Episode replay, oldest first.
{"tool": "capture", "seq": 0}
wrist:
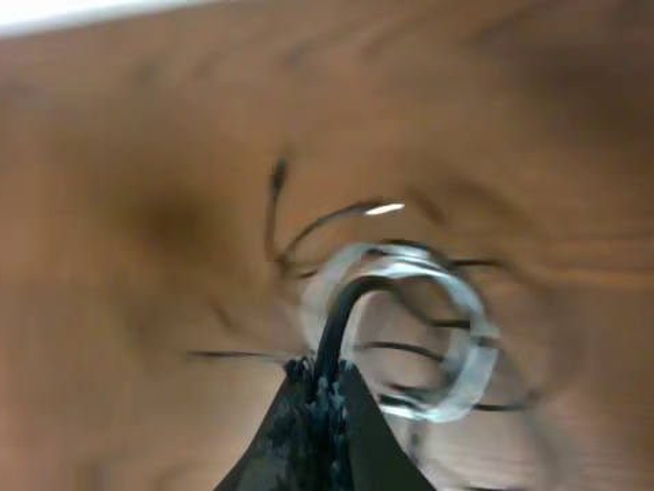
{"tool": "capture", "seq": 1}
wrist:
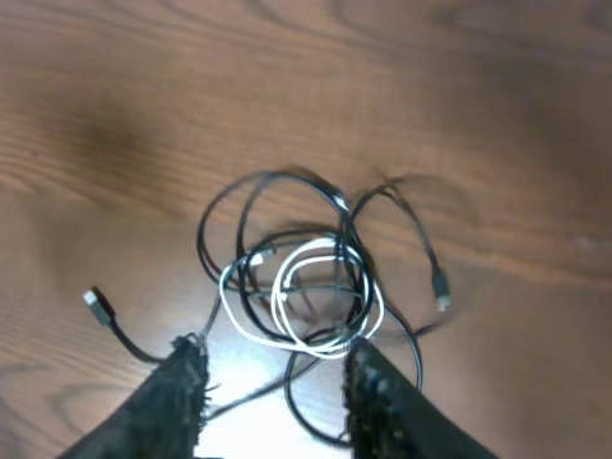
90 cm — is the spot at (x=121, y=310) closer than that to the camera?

Yes

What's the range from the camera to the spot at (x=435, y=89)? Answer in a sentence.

Judging by eye, the spot at (x=435, y=89) is 42.0 cm from the camera.

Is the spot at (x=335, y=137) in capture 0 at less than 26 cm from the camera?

No

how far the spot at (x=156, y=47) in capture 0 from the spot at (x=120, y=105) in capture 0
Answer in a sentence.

As the crow flies, the spot at (x=156, y=47) in capture 0 to the spot at (x=120, y=105) in capture 0 is 8.5 cm.

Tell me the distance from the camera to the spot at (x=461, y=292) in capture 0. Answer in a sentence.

Looking through the camera, the spot at (x=461, y=292) in capture 0 is about 41.9 cm away.

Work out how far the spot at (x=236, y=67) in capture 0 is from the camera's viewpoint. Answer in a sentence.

The distance from the camera to the spot at (x=236, y=67) in capture 0 is 50.6 cm.

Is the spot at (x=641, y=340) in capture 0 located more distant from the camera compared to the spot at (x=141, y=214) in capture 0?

No

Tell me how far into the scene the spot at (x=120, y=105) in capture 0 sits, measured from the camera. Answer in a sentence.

The spot at (x=120, y=105) in capture 0 lies at roughly 53.9 cm from the camera.

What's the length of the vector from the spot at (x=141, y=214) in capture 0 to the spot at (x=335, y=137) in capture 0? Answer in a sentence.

Taking depth into account, the spot at (x=141, y=214) in capture 0 and the spot at (x=335, y=137) in capture 0 are 24.6 cm apart.

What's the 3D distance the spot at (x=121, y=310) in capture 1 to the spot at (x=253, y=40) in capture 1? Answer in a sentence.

distance from the spot at (x=121, y=310) in capture 1 to the spot at (x=253, y=40) in capture 1 is roughly 31.9 cm

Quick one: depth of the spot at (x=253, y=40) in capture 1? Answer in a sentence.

The camera is separated from the spot at (x=253, y=40) in capture 1 by 43.5 cm.

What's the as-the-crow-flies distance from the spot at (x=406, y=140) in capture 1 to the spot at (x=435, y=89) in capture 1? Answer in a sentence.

The spot at (x=406, y=140) in capture 1 and the spot at (x=435, y=89) in capture 1 sit about 5.8 cm from each other.

